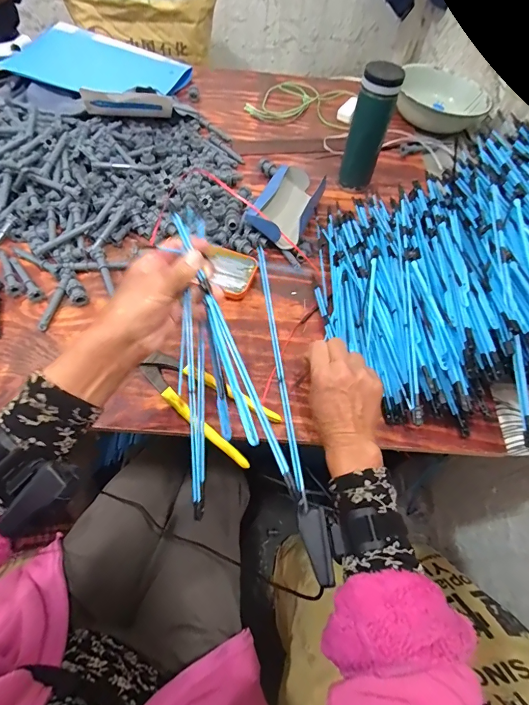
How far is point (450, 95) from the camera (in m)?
0.803
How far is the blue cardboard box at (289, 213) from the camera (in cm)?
61.2
